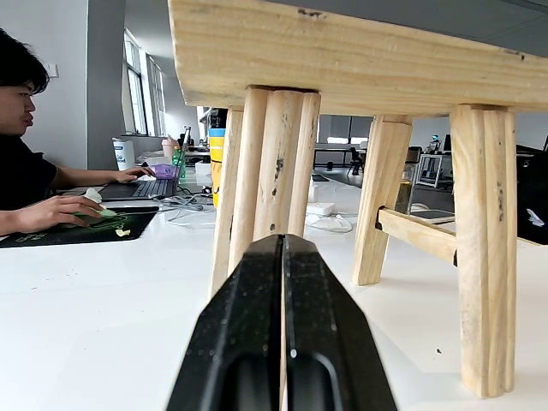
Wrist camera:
(1) Is the spot at column 57, row 282 in excess of 800 mm from the lens? Write 1 for yes and 0 for no.
Solution: 0
(2) quick q: the spot at column 503, row 50 under 90 mm from the cam? Write 1 for yes and 0 for no.
Solution: 0
(3) Check: the spot at column 403, row 75 nearer than 200 mm to camera? Write 1 for yes and 0 for no.
Solution: 1
(4) The spot at column 402, row 56 is how far from the camera?
Solution: Depth: 118 mm.
(5) Based on this photo, what's the distance between the spot at column 348, row 69 and the spot at column 403, row 75?
Solution: About 30 mm, straight-line.
(6) Distance between the spot at column 402, row 56 and the spot at column 49, row 328 please
Solution: 369 mm
